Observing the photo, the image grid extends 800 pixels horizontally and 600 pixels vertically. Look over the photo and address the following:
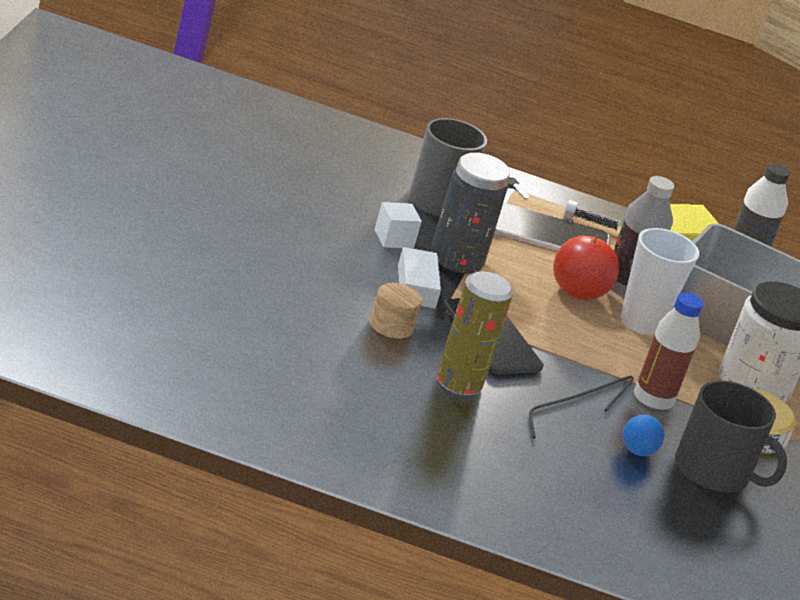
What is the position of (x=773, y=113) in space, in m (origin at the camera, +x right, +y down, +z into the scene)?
(0.896, -0.447, 5.128)

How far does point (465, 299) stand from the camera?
228.8 centimetres

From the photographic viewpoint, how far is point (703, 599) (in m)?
2.14

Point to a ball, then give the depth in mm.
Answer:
[643, 435], 2301 mm

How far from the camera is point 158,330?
2307mm

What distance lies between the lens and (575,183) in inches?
180.29

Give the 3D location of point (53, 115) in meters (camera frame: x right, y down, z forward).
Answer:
(-0.428, -0.228, 2.642)

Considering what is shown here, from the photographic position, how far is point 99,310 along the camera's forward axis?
91.02 inches

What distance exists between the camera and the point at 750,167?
4851 millimetres

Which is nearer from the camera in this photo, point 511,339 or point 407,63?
point 511,339

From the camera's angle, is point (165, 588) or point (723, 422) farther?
point (165, 588)

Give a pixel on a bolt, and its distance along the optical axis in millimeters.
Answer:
(588,216), 2724 millimeters

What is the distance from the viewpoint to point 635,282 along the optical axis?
2.52 metres

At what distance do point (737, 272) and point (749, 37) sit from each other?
2.88 meters

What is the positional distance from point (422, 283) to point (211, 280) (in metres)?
0.24

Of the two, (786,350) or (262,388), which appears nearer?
(262,388)

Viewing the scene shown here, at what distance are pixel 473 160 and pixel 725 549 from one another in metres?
0.57

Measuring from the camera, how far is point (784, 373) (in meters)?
2.44

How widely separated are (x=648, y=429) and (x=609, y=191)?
91.39 inches
